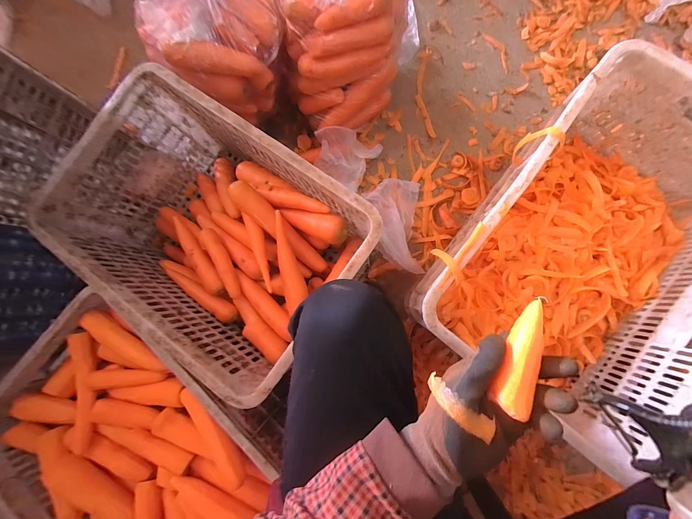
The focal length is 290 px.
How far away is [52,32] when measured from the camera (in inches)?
34.80

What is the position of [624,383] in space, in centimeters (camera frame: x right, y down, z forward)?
(44.1, 19.5, 45.9)

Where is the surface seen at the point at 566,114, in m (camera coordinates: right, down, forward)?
(0.318, -0.210, 0.420)

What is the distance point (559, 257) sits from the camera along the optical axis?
504 mm

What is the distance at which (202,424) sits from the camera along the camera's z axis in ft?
1.48

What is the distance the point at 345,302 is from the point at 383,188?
1.478 feet

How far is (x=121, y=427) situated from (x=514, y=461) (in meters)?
0.75

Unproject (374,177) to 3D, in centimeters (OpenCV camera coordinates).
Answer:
(7.0, -20.0, 71.2)

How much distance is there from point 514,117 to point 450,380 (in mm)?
696

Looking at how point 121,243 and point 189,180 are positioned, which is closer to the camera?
point 121,243

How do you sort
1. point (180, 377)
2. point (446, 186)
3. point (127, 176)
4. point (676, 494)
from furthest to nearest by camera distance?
point (446, 186) → point (127, 176) → point (180, 377) → point (676, 494)

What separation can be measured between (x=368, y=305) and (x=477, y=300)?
30.8 cm

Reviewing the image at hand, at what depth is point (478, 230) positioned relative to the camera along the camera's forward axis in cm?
40.9

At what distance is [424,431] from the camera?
0.26 meters

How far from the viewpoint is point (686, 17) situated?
66.9cm

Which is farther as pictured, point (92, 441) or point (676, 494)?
point (92, 441)

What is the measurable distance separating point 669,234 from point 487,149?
14.73 inches

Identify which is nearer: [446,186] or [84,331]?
[84,331]

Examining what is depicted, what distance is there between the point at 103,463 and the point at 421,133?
0.90m

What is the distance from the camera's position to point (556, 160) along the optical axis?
1.895ft

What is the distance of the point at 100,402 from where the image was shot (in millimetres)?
477

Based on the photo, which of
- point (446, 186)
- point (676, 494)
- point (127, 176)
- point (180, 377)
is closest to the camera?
point (676, 494)

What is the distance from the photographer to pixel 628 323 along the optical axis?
53.1 centimetres
